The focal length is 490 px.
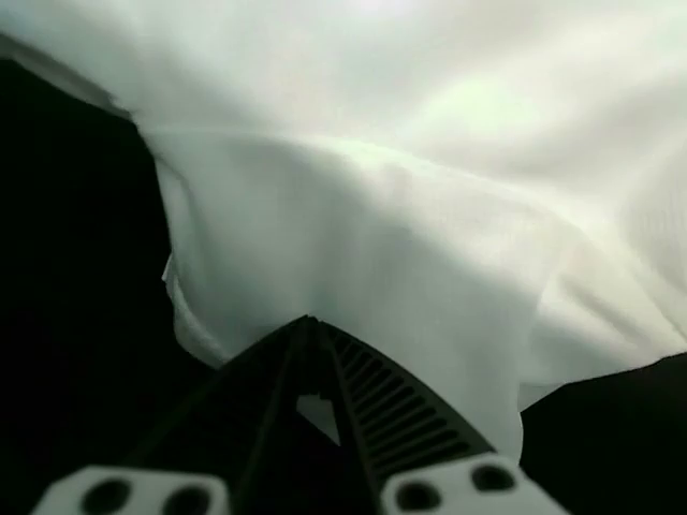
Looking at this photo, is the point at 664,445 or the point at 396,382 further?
the point at 664,445

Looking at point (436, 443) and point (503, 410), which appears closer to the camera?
point (436, 443)

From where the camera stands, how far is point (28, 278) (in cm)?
15.1

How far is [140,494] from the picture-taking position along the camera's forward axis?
0.074m

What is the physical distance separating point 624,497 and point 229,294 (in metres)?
0.158

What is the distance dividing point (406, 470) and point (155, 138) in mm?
110

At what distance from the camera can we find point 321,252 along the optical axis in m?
0.147

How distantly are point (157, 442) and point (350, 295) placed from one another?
7.3 cm

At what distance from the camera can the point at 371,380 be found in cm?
10.9

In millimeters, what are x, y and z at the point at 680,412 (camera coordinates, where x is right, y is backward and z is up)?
(113, -160, -53)

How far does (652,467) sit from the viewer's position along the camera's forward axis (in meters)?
0.170

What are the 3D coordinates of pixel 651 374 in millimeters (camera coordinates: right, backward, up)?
(99, -155, -39)

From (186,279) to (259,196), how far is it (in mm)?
35

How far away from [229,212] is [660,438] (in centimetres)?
16.1

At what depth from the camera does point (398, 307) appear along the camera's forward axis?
0.148 metres

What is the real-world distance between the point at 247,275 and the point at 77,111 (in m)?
0.064

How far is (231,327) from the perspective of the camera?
153mm

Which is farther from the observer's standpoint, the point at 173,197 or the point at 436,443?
the point at 173,197

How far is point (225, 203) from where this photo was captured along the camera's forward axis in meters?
0.143

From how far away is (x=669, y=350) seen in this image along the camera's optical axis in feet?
0.495

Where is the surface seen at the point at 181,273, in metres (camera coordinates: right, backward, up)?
(-0.048, -0.149, -0.007)
